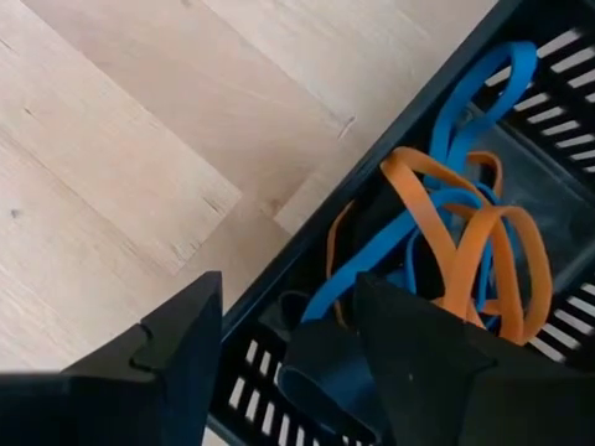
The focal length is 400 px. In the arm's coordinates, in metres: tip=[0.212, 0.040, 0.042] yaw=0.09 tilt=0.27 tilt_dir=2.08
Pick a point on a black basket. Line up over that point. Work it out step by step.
Black basket: at (575, 130)
Going straight down, the gripper lands at: (296, 256)
Offset right in the image: about 0.094 m
Offset up in the image: about 0.046 m
Image right, in the arm's axes = (cos(yaw), sin(yaw)) = (cos(0.09), sin(0.09)) = (0.996, 0.090)
Image up, in the arm's axes = (-sin(yaw), cos(yaw)) = (-0.090, 0.996)
Move = offset right * image right + offset up * image up = 0.094 * (0.996, 0.090) + 0.046 * (-0.090, 0.996) = (0.089, 0.054) m
New position = tip + move = (0.212, 0.040) + (0.089, 0.054) = (0.301, 0.094) m
Distance to move = sqrt(0.089^2 + 0.054^2) = 0.104 m
Lined up to begin with (within 0.02 m)? 0.104 >= 0.02, so no
